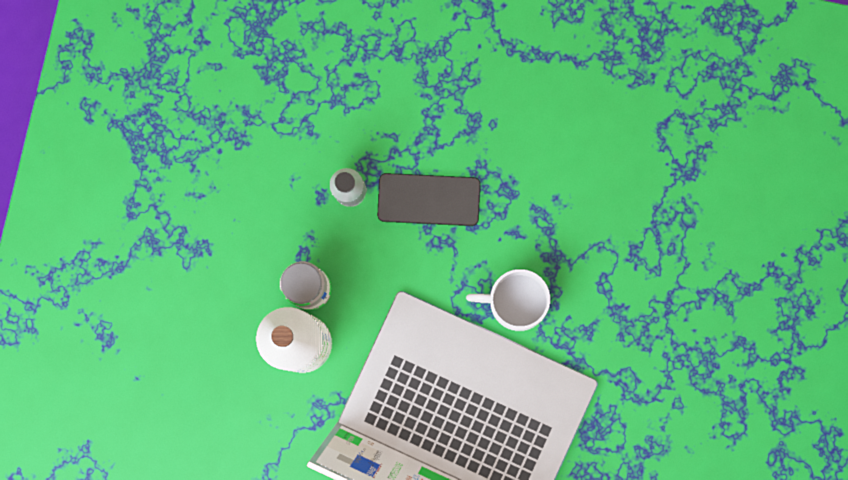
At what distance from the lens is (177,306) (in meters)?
3.15

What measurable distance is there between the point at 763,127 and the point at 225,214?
835mm

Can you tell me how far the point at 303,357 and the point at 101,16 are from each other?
0.68 metres

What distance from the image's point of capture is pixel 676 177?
10.289ft

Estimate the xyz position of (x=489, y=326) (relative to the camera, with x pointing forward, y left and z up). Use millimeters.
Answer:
(3128, -100, -132)

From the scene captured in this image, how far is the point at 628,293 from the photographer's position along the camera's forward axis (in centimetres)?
312.4

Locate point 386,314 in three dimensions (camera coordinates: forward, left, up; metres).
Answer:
(3.135, 0.057, -0.114)

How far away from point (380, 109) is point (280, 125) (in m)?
0.16

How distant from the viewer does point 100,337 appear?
10.326ft

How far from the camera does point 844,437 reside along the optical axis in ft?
10.15

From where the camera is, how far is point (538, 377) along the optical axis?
3107 millimetres

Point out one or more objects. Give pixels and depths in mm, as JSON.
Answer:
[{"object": "phone", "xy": [428, 199], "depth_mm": 3139}, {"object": "laptop", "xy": [453, 405], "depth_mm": 3108}]

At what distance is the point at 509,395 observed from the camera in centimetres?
310.6

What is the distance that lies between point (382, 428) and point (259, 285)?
28.9cm

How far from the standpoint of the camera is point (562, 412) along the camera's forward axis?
3101mm
